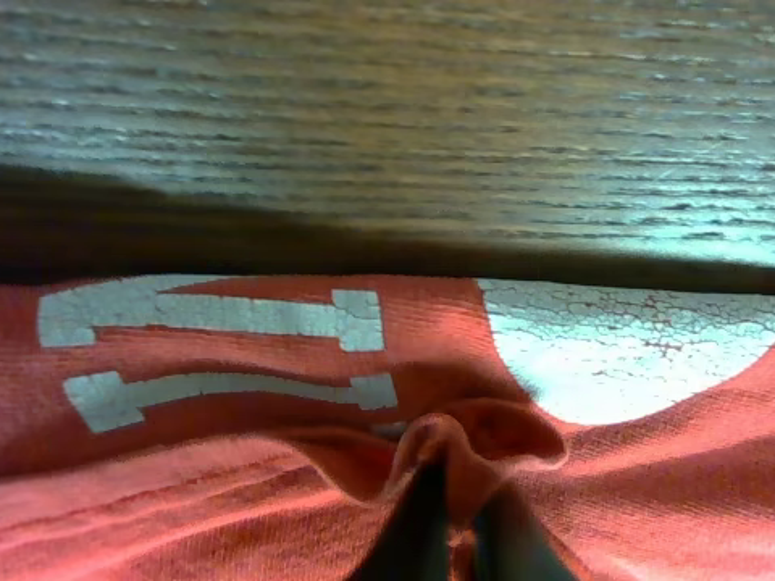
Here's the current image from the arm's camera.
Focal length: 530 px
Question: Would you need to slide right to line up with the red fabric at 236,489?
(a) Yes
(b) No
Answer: b

